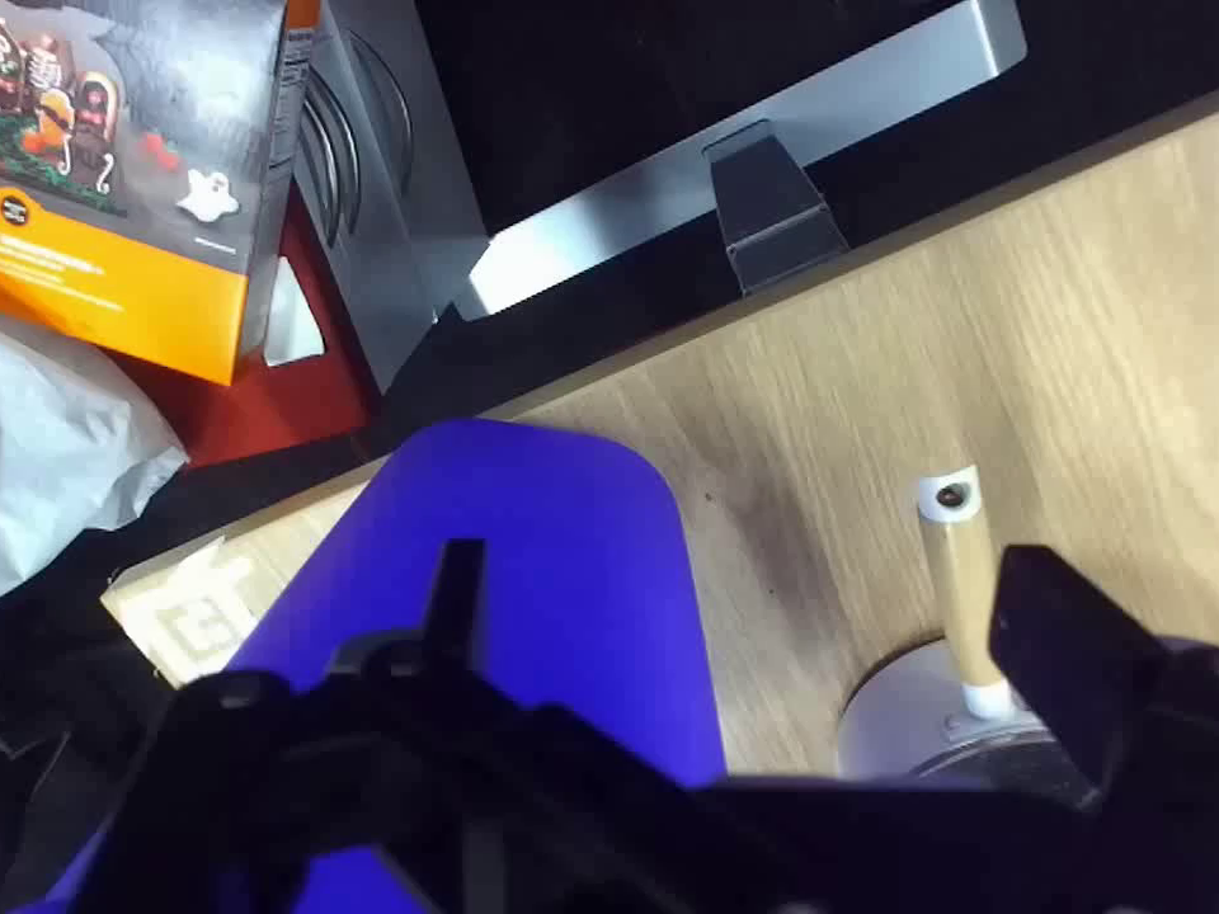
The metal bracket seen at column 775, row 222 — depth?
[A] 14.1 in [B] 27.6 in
B
